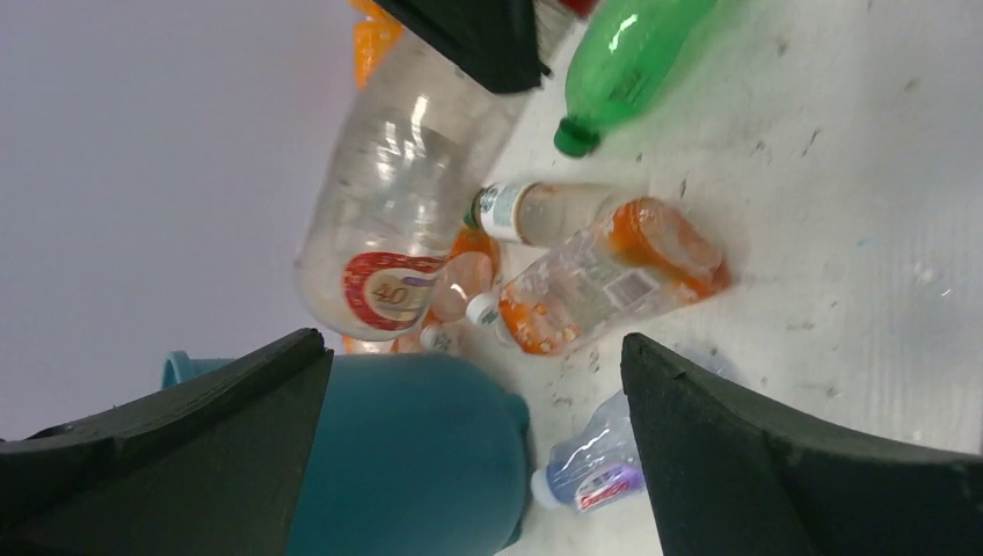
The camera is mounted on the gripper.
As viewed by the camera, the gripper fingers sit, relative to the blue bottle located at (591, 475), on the left.
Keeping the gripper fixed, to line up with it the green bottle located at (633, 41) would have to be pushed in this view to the left.
